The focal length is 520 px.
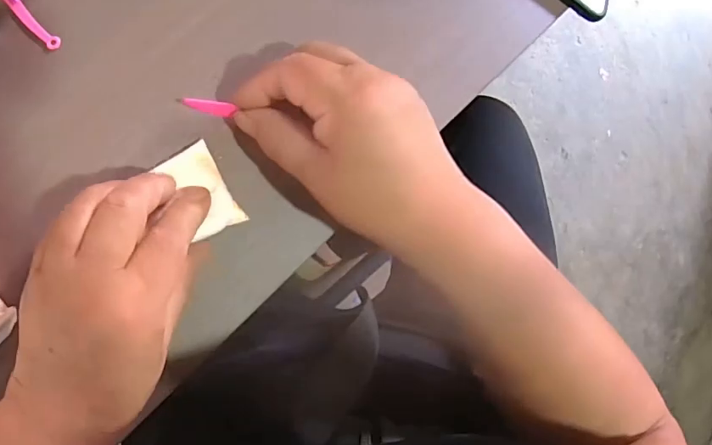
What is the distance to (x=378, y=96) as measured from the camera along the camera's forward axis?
23.5 centimetres

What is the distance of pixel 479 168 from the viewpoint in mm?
511

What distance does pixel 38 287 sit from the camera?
20.3 centimetres

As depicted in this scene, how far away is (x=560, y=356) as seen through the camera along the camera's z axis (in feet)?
0.853

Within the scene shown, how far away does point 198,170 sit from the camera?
0.272 metres

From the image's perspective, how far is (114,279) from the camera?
20.8 centimetres

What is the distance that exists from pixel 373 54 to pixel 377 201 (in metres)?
0.117

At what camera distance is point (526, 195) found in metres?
0.505

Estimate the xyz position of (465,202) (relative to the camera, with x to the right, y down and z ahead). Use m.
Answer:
(0.055, -0.011, 0.259)

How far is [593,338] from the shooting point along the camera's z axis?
0.871 ft

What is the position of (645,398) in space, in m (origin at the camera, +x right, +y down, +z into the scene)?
(0.176, 0.094, 0.264)

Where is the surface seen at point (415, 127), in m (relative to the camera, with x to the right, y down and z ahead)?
(0.029, -0.046, 0.249)

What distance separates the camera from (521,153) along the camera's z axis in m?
0.522
